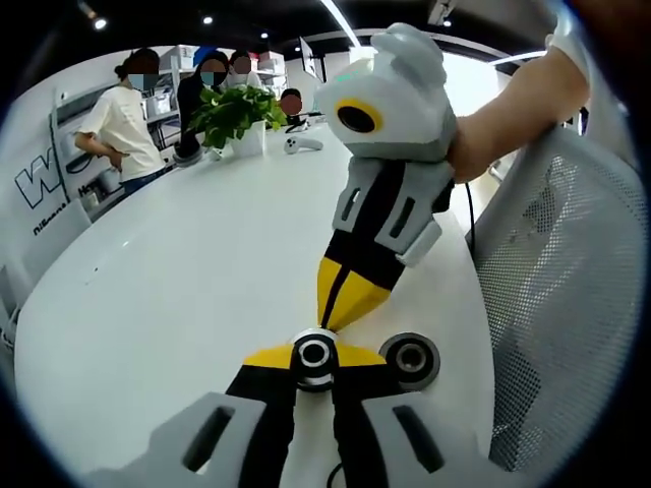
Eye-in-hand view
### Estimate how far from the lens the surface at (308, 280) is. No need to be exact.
200mm

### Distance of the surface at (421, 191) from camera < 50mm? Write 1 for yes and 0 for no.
0

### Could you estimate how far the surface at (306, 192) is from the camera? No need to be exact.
367mm

